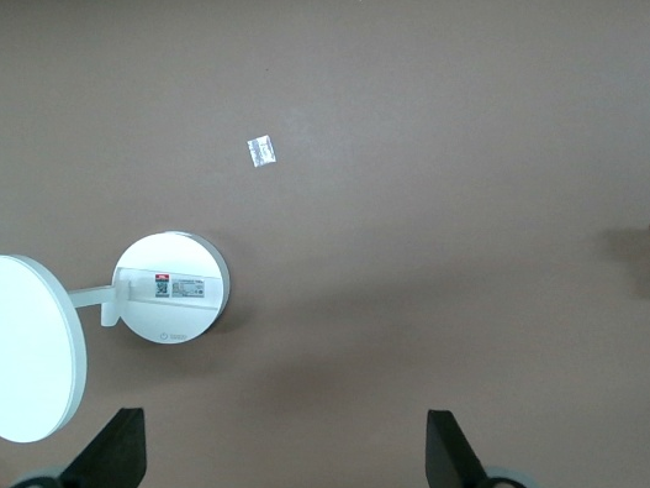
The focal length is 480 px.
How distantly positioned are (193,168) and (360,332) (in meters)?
0.261

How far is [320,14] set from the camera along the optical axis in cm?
51.2

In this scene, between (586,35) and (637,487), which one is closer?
(586,35)

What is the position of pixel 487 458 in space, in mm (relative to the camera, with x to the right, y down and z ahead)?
(188, 248, 553)

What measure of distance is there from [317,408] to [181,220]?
262 mm

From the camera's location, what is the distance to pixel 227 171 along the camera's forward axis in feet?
1.718

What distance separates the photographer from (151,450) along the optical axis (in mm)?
548

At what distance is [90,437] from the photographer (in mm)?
546

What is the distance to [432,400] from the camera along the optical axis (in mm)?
547

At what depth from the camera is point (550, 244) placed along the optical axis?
536mm

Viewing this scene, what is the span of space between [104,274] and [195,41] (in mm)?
276

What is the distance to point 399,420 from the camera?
549 mm

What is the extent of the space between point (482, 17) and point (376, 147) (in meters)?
0.180

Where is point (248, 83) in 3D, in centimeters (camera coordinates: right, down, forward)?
(-8.3, -17.4, 51.6)

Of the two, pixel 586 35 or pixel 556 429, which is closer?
pixel 586 35

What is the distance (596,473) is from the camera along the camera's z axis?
0.557 metres

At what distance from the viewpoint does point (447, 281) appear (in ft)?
1.762

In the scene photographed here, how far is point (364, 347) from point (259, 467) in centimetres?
18.6

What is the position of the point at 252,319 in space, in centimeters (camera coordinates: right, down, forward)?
(-8.2, 8.5, 53.7)

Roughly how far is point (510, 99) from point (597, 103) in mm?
97

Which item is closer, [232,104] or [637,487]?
[232,104]
